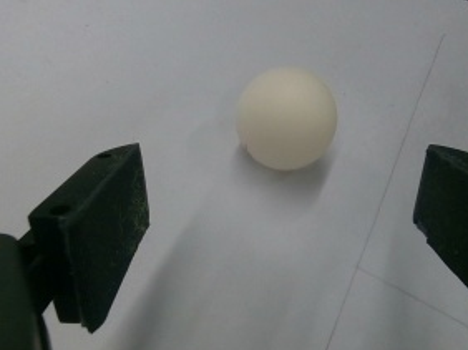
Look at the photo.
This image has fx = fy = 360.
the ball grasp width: 38mm
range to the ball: 126mm
